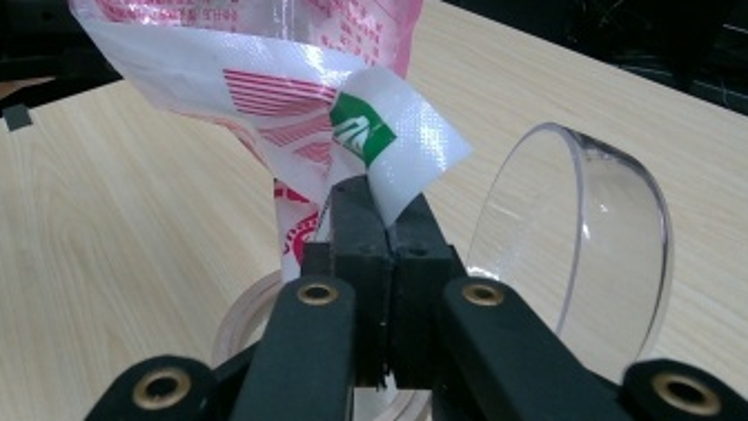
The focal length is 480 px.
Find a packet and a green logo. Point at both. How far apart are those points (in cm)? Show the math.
Packet: pixel (254, 21), depth: about 11.5 cm
Green logo: pixel (361, 134), depth: about 10.4 cm
Difference across the image: about 3.8 cm
Depth difference = 11.5 - 10.4 = 1.1 cm
Straight-line distance = sqrt(difference across the image^2 + depth difference^2) = sqrt(3.8^2 + 1.1^2) = 4.0 cm
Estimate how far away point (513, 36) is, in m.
0.567
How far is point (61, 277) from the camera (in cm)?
31.7
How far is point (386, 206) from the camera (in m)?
0.096
